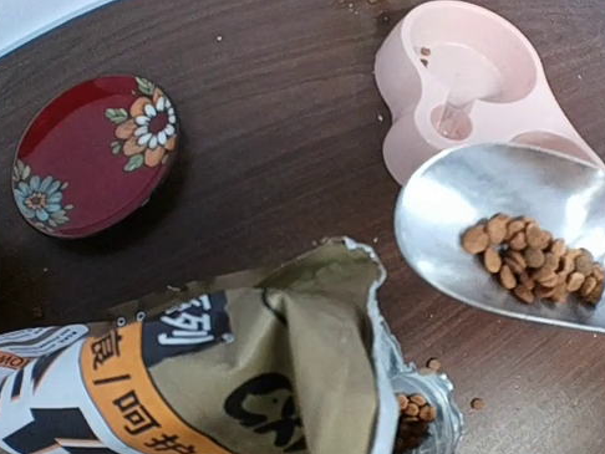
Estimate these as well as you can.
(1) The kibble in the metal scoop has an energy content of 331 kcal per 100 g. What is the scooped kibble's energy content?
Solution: 331 kcal per 100 g
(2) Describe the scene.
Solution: A metal scoop holding brown kibble is over a dark wooden table, near a pink pet bowl. An open bag with more kibble lies in the foreground, and a round red dish with flowers sits to the left. A few loose pieces are scattered on the table.
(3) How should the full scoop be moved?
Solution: Keep it level and move slowly.
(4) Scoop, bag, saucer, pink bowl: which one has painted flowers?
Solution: Saucer
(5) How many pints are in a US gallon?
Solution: There are 8 pints in a US gallon.
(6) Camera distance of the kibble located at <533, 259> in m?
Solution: around 0.128 m
